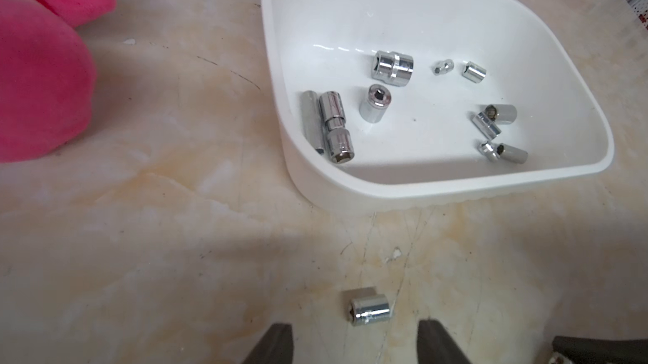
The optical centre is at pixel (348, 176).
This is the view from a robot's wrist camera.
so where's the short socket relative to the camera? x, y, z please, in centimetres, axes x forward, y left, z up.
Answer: (15.5, -0.9, -6.9)
